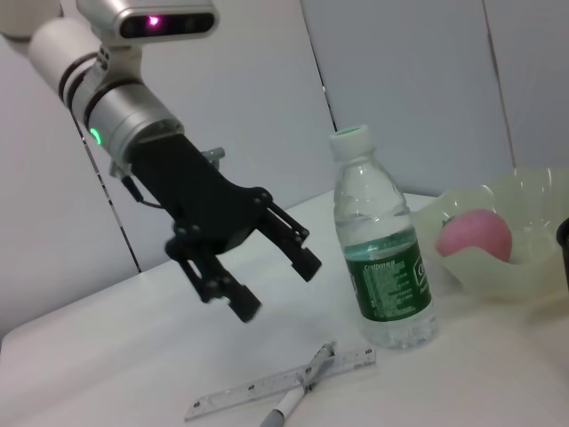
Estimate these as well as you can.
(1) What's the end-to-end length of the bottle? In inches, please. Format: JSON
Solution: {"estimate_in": 7.0}
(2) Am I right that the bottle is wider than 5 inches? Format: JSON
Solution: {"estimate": false}
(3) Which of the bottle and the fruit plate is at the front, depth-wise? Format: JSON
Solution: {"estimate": "bottle"}
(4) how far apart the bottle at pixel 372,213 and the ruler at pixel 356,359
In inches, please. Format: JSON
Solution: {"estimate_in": 4.8}
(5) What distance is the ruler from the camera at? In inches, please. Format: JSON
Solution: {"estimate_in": 17.1}
